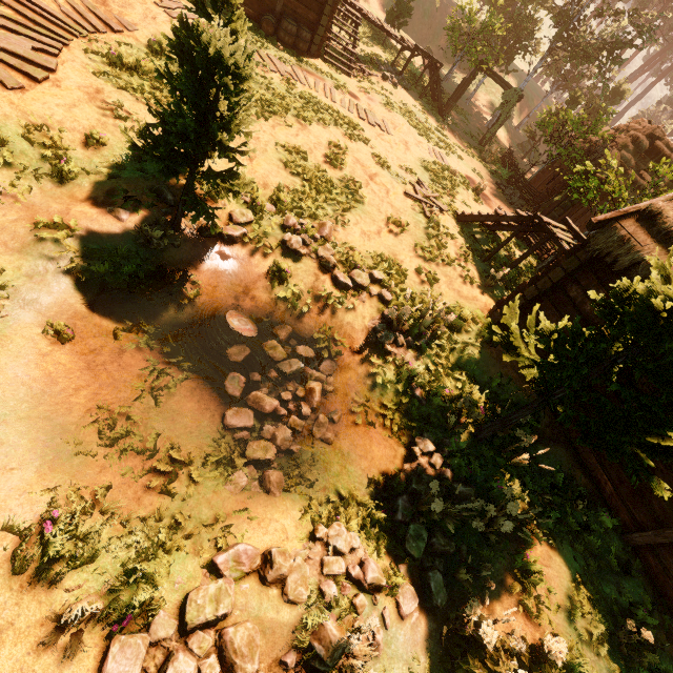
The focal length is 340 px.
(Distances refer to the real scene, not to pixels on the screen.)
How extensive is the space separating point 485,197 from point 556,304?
10959 mm

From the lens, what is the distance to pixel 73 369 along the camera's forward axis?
5.19 m

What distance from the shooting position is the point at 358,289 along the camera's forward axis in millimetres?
8977

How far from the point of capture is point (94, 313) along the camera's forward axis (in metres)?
5.73

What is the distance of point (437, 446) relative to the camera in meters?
7.47

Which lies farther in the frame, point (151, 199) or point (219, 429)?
point (151, 199)

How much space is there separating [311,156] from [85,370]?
29.6ft

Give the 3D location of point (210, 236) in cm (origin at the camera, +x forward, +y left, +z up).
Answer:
(754, 282, 225)

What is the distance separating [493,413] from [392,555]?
429 centimetres

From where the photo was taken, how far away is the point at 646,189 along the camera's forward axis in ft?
41.4

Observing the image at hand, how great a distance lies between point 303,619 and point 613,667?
562 cm

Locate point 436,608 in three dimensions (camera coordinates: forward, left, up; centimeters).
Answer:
(555, -166, -448)

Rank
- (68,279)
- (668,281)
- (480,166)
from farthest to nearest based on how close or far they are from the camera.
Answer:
(480,166)
(68,279)
(668,281)

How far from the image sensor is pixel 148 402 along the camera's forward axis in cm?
559

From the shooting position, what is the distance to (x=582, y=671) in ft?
16.9

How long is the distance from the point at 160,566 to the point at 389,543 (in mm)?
3594

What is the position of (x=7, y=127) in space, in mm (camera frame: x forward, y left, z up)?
(6332, 6184, 3928)

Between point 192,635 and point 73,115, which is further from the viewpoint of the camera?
point 73,115

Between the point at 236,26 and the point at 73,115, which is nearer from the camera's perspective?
the point at 236,26

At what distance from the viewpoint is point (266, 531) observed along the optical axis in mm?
4980

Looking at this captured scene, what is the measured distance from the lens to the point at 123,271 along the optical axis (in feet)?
20.4

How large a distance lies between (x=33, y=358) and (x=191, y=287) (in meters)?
2.96

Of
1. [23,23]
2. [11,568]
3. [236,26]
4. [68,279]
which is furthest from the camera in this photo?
[23,23]
